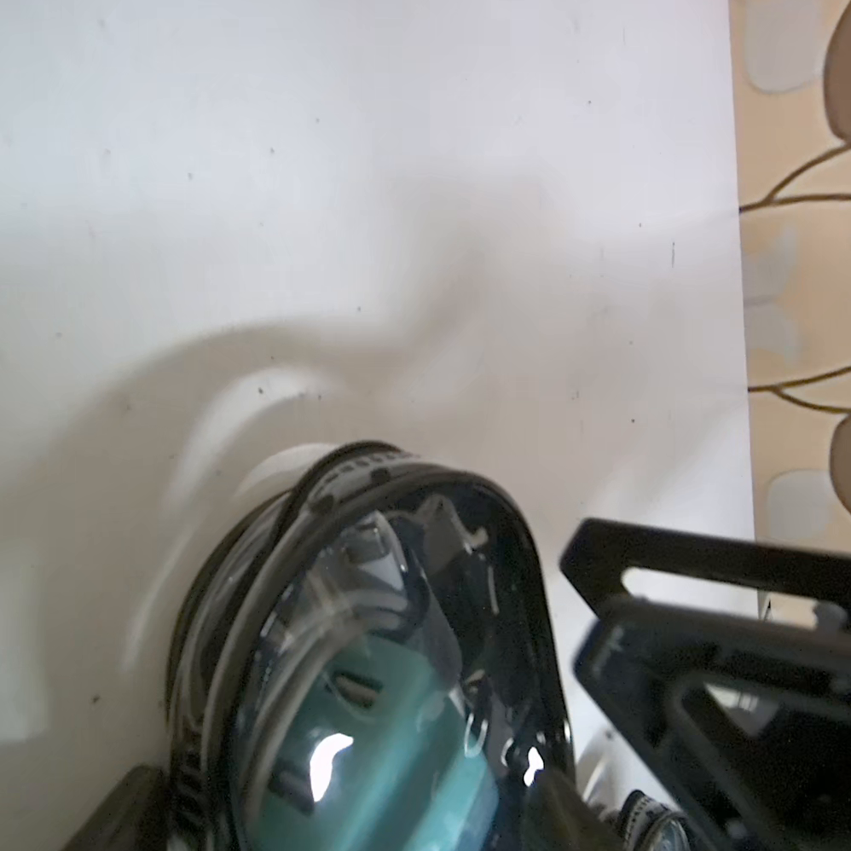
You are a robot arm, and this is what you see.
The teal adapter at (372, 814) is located 0.8 centimeters from the end effector's fingertips.
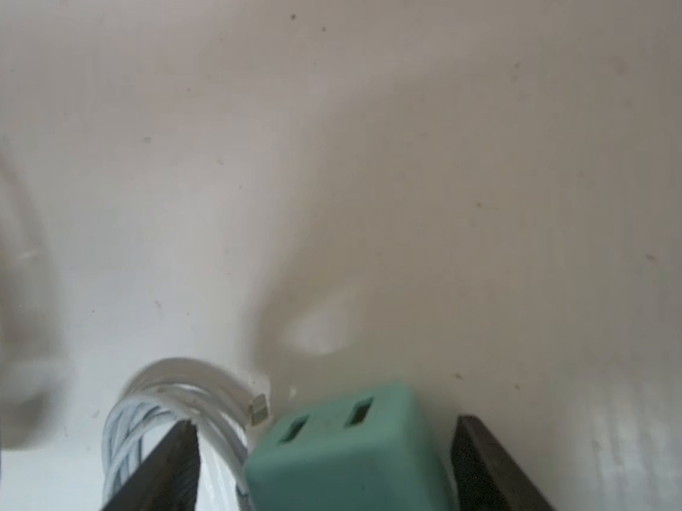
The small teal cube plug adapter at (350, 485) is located 2.1 centimeters from the end effector's fingertips.
